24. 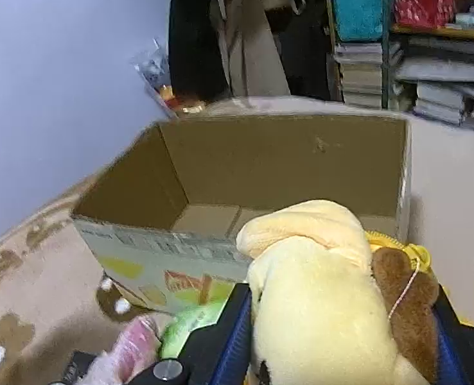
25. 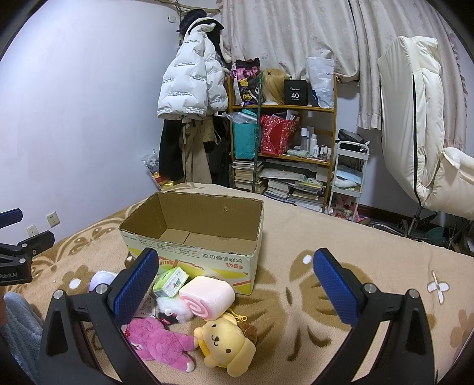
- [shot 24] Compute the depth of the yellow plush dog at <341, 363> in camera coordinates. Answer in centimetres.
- The camera is 8.5cm from the yellow plush dog at <341, 363>.
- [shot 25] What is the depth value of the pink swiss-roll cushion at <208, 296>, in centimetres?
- Close to 22.0cm.
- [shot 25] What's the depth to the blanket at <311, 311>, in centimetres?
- It's about 23.8cm away.
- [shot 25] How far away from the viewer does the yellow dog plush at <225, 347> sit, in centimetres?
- Maybe 17.1cm.
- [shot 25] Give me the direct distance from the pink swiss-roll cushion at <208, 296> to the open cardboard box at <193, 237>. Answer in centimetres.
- Best guess: 20.7cm.
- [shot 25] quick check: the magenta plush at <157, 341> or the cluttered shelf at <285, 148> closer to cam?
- The magenta plush is closer to the camera.
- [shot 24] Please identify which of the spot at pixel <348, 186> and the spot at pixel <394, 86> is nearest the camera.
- The spot at pixel <348, 186> is closer.
